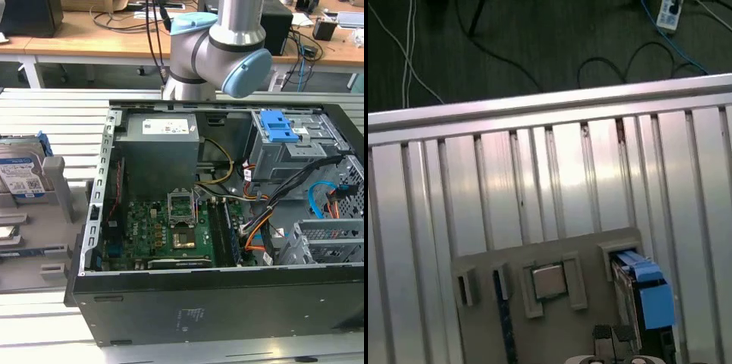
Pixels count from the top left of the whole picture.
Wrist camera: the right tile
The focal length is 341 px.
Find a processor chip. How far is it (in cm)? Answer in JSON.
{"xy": [547, 281], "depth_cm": 35.7}
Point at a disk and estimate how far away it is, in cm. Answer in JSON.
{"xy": [642, 287], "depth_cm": 21.9}
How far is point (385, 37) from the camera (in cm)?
121.7
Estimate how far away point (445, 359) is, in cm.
36.8
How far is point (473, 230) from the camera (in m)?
0.374
